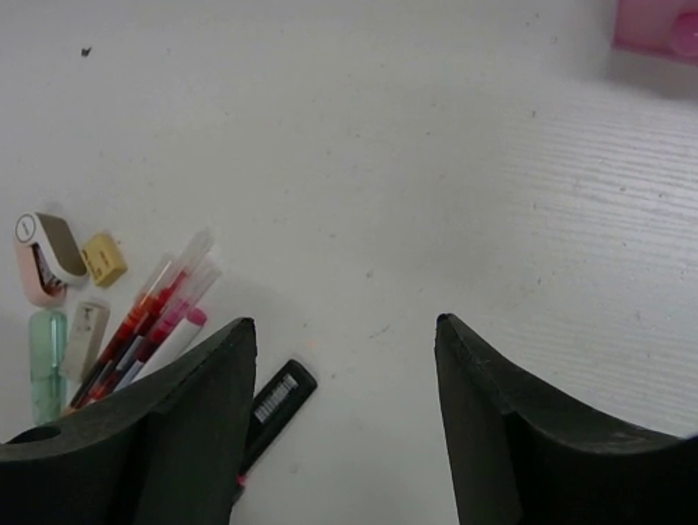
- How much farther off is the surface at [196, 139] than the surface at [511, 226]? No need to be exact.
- Close to 4 inches.
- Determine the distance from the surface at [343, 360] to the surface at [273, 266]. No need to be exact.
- Best guess: 3 inches.
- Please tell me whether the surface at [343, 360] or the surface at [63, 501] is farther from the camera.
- It's the surface at [343, 360].
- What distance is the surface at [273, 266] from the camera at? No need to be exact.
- Looks like 14 inches.
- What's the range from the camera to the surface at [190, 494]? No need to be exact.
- Its depth is about 4 inches.
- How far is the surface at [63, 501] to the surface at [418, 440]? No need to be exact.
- About 11 inches.
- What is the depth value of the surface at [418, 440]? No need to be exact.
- I'd say 12 inches.
